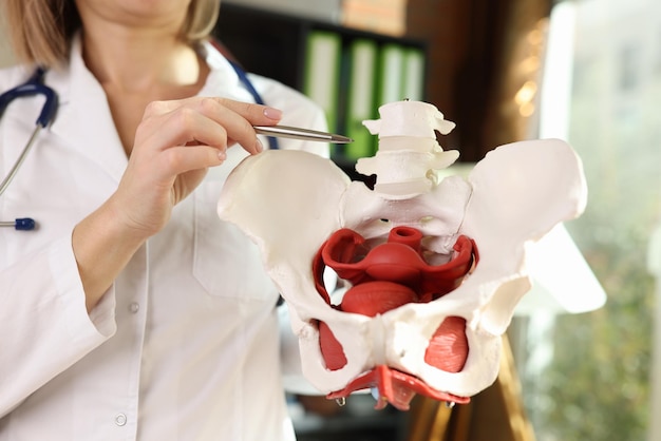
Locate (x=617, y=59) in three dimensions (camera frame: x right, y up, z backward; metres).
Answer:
(0.78, 0.44, -1.95)

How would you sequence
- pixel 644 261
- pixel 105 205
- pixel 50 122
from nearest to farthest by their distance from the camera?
pixel 105 205 → pixel 50 122 → pixel 644 261

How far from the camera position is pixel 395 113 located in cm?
64

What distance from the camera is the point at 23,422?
852 millimetres

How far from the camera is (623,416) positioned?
183 centimetres

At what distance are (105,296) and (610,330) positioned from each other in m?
1.46

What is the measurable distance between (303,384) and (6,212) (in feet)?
1.59

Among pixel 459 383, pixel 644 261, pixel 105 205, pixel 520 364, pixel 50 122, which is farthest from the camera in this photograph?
pixel 520 364

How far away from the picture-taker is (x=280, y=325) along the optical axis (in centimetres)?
106

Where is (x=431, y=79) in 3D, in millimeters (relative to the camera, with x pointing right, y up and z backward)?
(352, 491, -2488)

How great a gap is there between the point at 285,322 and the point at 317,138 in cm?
38

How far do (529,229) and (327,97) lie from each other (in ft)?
4.34

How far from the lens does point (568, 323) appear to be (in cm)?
204

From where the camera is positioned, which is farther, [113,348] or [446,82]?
[446,82]

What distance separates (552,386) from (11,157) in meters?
1.67

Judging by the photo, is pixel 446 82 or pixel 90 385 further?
pixel 446 82

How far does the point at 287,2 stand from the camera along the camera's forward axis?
201 centimetres

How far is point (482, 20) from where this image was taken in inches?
97.0

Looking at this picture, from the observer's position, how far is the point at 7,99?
973 millimetres

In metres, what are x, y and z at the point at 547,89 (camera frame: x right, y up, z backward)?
(0.64, 0.39, -2.11)

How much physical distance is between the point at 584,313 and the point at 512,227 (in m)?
1.46

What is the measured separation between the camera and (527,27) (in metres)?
2.19
